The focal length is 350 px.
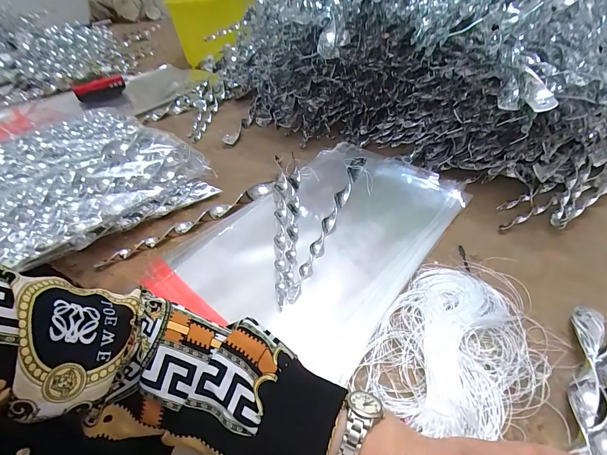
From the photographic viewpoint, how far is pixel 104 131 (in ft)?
2.020

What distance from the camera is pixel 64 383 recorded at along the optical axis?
223 millimetres

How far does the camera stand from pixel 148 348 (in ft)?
0.858

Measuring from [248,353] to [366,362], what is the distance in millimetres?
125

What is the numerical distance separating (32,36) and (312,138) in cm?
100.8

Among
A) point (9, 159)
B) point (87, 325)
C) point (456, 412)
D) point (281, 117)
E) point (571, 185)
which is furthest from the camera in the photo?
point (281, 117)

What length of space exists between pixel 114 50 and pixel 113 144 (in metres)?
0.704

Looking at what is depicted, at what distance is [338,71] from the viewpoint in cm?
65.6

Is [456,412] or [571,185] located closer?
[456,412]

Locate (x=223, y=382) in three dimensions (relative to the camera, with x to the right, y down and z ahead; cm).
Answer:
(-5.7, 11.1, 24.8)

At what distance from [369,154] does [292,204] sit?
176 millimetres

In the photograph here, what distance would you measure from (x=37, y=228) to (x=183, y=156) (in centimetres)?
21.8

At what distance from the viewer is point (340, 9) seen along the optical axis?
525 millimetres

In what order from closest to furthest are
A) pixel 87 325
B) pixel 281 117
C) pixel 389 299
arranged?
pixel 87 325
pixel 389 299
pixel 281 117

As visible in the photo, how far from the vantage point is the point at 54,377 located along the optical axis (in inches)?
8.68

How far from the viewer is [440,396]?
294 mm

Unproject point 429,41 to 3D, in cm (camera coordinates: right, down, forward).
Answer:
(19.6, -28.9, 53.7)

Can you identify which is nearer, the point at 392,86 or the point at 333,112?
the point at 392,86

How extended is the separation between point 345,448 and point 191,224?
35.7cm

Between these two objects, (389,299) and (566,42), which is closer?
(389,299)

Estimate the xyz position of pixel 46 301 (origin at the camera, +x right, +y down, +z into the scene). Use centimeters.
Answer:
(-16.8, 4.8, 22.7)

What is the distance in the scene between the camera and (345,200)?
50.3 centimetres

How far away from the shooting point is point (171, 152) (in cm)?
54.1
